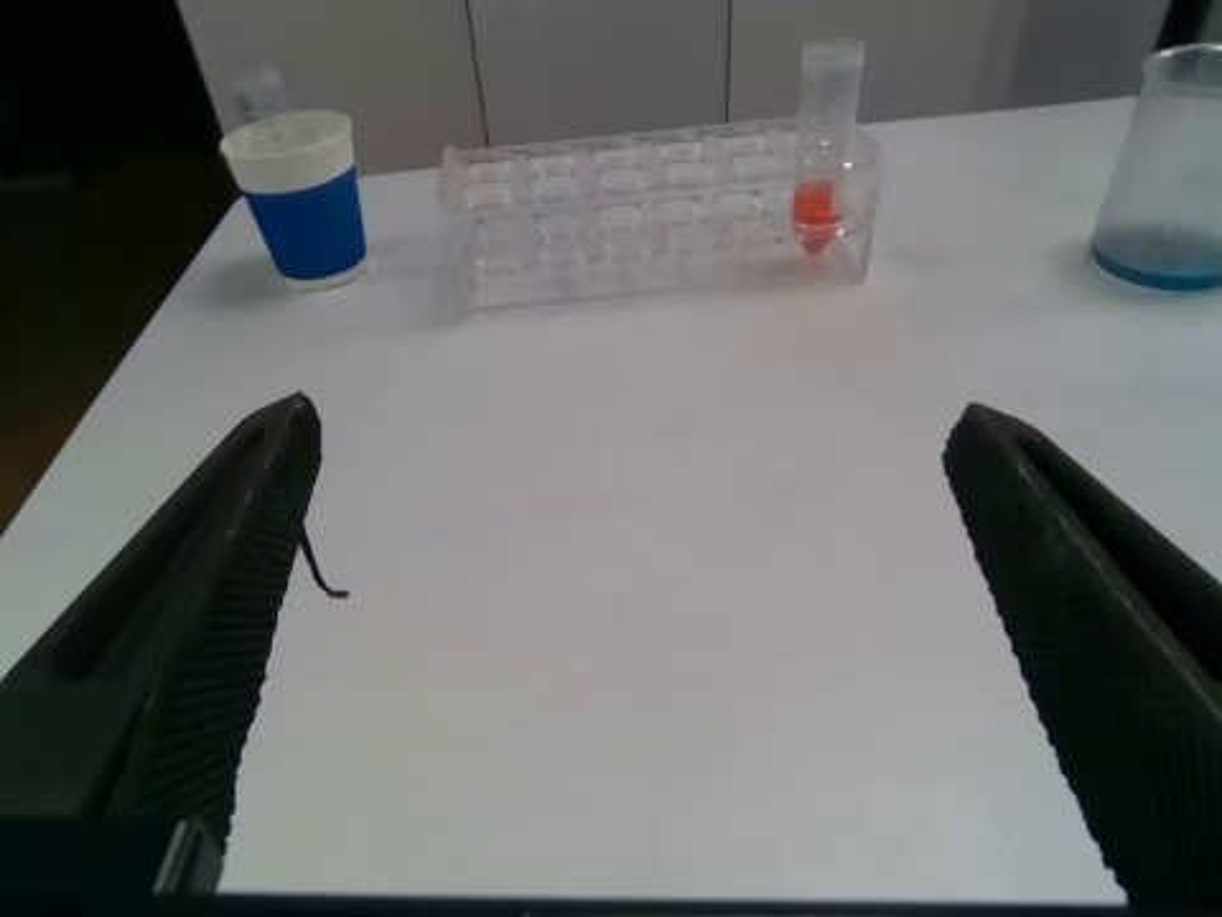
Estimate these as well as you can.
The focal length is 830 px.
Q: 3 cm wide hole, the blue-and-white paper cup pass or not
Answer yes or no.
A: no
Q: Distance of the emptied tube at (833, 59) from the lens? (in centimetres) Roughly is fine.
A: around 41 cm
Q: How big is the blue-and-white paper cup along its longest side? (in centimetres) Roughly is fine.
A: around 11 cm
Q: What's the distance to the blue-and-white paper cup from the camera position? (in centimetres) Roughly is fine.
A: around 51 cm
